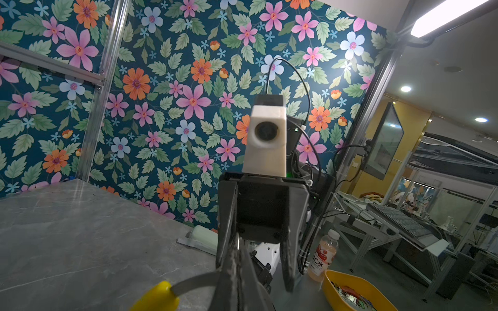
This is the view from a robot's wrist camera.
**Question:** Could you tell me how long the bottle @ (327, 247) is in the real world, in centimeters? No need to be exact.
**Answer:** 20cm end to end.

